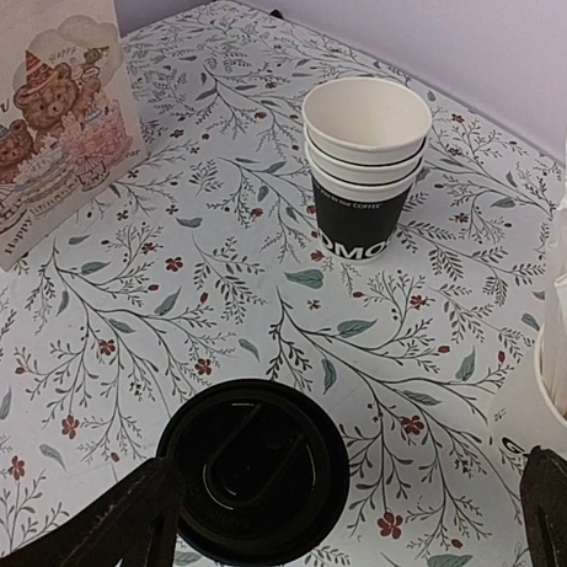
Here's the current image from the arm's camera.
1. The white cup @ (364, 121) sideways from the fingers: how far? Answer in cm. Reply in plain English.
The left/right displacement of the white cup @ (364, 121) relative to the tool tip is 1.6 cm to the right.
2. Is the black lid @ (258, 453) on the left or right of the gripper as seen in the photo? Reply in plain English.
Compared with the jaws, the black lid @ (258, 453) is off to the left.
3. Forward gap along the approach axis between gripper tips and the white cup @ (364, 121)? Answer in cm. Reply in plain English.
Along the tool axis, the white cup @ (364, 121) sits beyond the tool tip by 25.9 cm.
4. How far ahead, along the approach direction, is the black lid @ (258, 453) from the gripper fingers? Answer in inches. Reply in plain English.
In the gripper's forward direction, the gap from the tips to the black lid @ (258, 453) measures 2.1 in.
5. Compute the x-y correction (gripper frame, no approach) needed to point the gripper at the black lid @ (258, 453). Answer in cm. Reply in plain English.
The alignment correction needed for the black lid @ (258, 453) in the gripper's frame is 3.7 cm to the left and 5.3 cm down.
